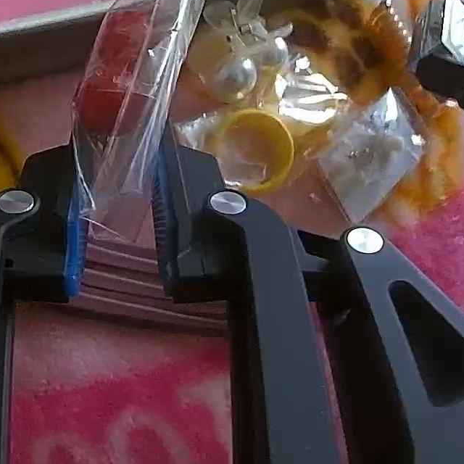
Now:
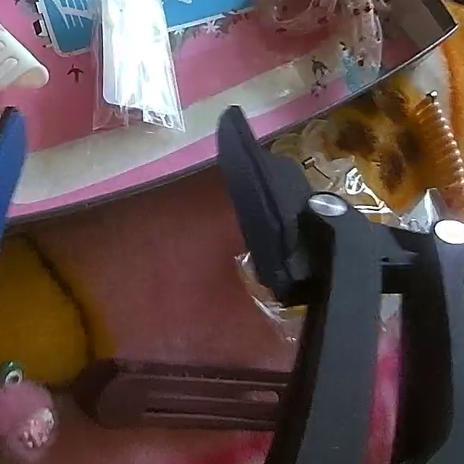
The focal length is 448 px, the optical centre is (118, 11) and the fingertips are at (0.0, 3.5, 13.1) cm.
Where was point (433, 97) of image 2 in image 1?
[387, 5]
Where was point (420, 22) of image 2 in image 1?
out of view
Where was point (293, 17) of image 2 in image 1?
out of view
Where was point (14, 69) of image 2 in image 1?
out of view
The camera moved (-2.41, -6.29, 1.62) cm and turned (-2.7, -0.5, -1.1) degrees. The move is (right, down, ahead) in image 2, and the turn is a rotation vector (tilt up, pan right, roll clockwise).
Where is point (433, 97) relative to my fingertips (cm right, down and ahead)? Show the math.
In image 1: (387, 5)
Lens distortion: too large to triangulate
Estimated depth ~ 21.4 cm
Right of the camera ~ 18.6 cm
Down from the camera ~ 5.1 cm
From the fingertips = (right, down, depth) - fingertips = (18.6, 5.1, 21.4) - (0.0, 3.5, 13.1) = (18.6, 1.6, 8.3) cm
Is that point where the fingertips would close? no
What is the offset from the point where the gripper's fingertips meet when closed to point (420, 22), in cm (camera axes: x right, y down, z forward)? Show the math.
In image 1: out of view, so can't triangulate
Estimated depth ~ 23.8 cm
Right of the camera ~ 19.1 cm
Down from the camera ~ 0.7 cm
From the fingertips = (right, down, depth) - fingertips = (19.1, 0.7, 23.8) - (0.0, 3.5, 13.1) = (19.1, -2.8, 10.7) cm
Is that point where the fingertips would close? no
